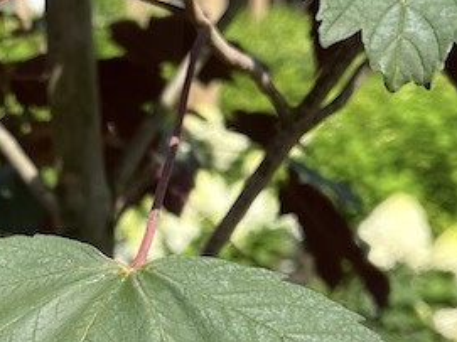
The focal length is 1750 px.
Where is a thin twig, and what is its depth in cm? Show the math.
Location: (171, 150)
Edges: (140, 267), (203, 29)
Apparent size = sqrt((203 - 140)^2 + (267 - 29)^2) = 246 px
Physical size: about 6.9 cm
Depth = focal length * physical size / apparent size = 1750 * 6.9 / 246 = 49.1 cm
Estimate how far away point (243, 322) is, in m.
0.451
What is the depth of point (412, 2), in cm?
43.0
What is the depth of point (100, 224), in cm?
55.8
